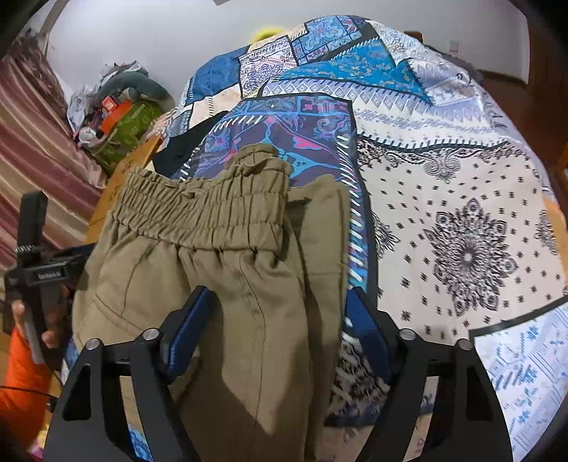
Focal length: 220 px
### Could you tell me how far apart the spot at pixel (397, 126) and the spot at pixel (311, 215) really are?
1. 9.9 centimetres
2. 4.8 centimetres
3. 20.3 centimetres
3

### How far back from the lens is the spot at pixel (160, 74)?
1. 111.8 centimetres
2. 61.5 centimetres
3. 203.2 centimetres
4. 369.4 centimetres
1

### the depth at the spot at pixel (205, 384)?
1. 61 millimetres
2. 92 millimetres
2

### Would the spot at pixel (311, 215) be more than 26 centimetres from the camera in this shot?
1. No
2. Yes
1

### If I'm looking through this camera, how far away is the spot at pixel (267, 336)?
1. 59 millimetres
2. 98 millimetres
2

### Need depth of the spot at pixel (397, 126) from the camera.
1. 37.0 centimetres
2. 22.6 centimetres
2

